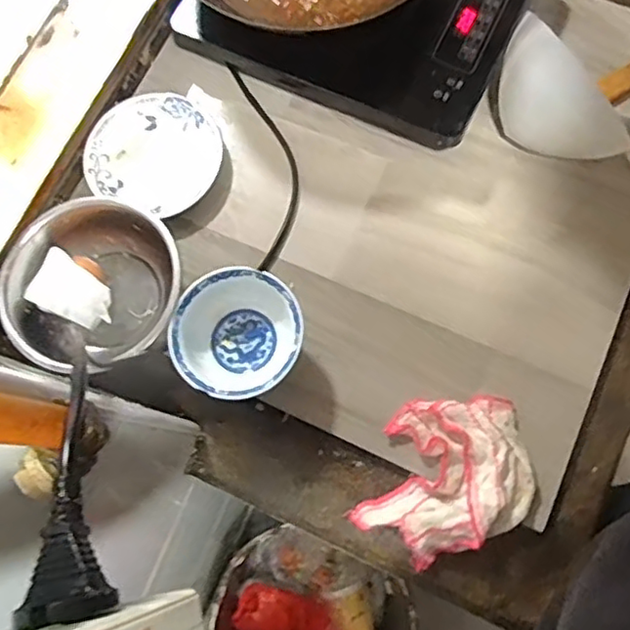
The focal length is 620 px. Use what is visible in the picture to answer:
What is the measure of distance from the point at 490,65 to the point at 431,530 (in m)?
0.483

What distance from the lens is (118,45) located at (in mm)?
675

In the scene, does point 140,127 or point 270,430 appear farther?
point 140,127

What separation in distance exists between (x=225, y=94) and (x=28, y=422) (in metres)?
0.570

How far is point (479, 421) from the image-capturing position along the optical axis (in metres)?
0.605

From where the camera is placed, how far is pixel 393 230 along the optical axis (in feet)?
2.213

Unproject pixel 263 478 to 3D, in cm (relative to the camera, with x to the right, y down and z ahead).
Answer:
(-5.2, 16.4, 63.0)

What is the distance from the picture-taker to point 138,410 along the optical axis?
2.031 ft

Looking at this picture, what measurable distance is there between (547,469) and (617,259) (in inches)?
9.29

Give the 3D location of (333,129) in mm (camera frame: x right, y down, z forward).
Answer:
(21, -213, 708)

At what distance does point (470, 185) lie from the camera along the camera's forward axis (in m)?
0.680

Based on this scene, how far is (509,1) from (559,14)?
95 mm

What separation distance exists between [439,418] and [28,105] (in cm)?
53.6

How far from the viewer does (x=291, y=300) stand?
0.597m

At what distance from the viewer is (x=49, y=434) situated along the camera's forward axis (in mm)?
247

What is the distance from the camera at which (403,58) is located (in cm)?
63.6

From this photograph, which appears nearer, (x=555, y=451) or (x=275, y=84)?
(x=555, y=451)

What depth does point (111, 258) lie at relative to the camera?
2.216 feet

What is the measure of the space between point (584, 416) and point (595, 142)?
0.894 feet

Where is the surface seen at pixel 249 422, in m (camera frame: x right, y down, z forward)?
(-0.067, 0.110, 0.642)
